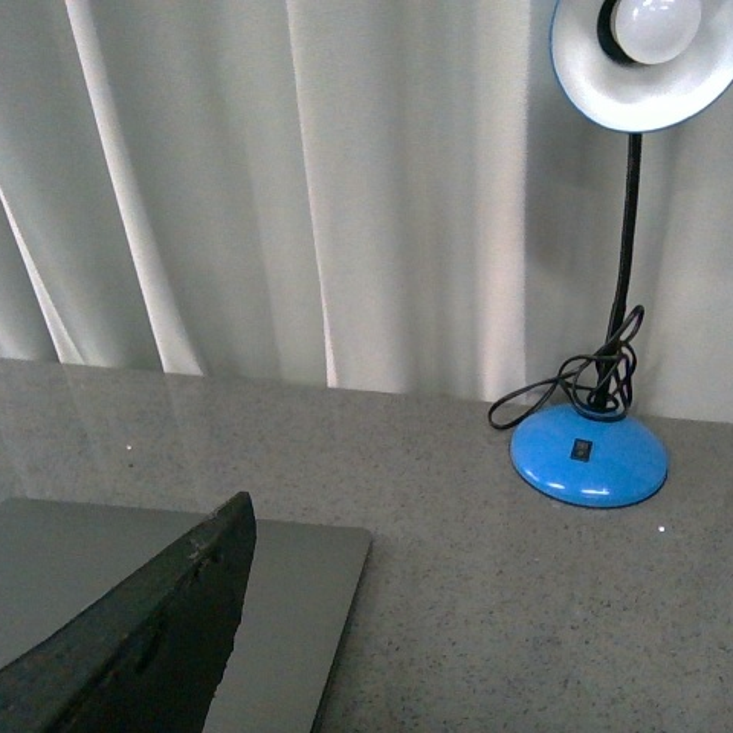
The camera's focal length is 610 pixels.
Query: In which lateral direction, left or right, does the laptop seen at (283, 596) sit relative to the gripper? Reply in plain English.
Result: To grasp the laptop seen at (283, 596), the jaws have to slide left.
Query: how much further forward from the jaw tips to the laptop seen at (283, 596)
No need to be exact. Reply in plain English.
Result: Looking down the gripper's axis, the fingertips are behind the laptop seen at (283, 596) by 0.20m.
